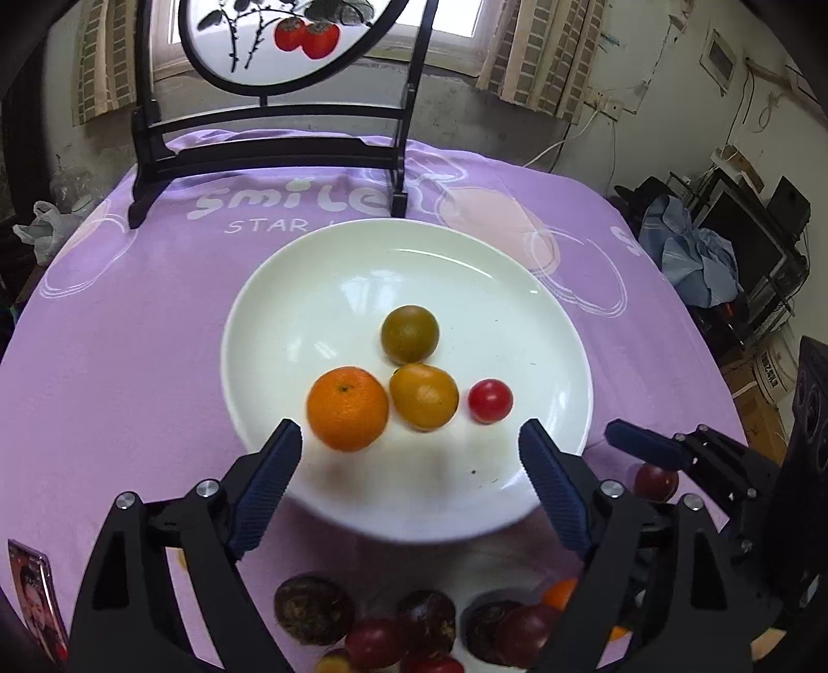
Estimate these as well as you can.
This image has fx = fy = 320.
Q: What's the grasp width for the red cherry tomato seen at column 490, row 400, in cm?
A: My estimate is 2.8 cm.
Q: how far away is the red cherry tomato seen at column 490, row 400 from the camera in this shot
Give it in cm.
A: 18.6 cm.
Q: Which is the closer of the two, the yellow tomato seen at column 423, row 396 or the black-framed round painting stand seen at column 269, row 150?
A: That would be the yellow tomato.
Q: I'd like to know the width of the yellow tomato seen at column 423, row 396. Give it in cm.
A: Looks like 4.2 cm.
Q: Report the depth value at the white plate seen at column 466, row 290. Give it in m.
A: Its depth is about 0.274 m.
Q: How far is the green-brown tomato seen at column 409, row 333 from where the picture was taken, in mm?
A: 196 mm.
